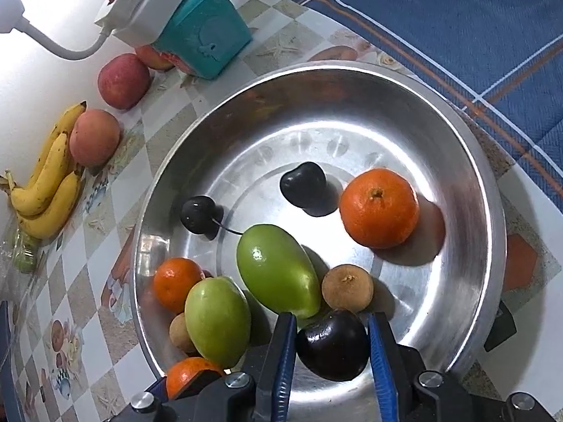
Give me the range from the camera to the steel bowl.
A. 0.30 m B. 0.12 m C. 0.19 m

C

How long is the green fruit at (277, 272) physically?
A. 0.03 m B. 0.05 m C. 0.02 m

B

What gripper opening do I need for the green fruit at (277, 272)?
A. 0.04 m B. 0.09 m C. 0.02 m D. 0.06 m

A

